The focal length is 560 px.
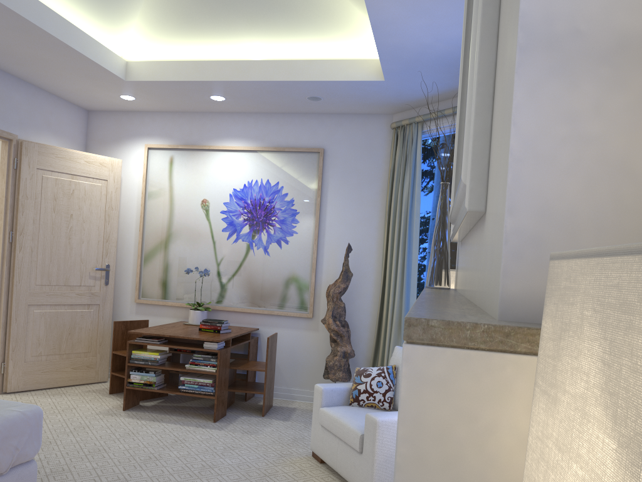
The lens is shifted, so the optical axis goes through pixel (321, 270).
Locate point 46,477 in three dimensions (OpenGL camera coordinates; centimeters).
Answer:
(-142, -106, -287)

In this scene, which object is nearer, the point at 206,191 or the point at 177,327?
the point at 177,327

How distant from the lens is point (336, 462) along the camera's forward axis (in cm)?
310

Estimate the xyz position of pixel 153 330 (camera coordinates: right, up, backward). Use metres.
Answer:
(-1.29, -0.46, -4.30)

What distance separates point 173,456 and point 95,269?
220cm

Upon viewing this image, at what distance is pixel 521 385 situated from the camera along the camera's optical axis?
0.56 m

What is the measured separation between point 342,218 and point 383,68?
4.75ft

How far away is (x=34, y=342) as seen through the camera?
455 cm

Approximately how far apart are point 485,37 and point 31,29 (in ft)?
11.2

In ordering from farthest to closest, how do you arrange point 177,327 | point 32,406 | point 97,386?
1. point 97,386
2. point 177,327
3. point 32,406

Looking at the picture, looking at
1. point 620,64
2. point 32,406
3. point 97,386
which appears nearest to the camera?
point 620,64

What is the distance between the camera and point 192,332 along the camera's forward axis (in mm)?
4306

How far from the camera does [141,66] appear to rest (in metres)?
4.24

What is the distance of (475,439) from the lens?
1.87ft

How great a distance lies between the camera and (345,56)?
404cm

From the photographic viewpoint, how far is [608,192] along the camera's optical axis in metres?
0.60

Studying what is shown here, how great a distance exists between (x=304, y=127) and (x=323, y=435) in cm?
272

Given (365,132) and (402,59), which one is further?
(365,132)

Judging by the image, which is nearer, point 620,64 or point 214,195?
point 620,64

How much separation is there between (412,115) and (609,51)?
405 centimetres

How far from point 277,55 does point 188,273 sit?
1991mm

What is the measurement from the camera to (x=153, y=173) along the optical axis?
5.11m

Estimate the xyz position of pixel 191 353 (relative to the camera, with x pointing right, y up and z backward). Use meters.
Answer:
(-1.12, -0.71, -4.79)
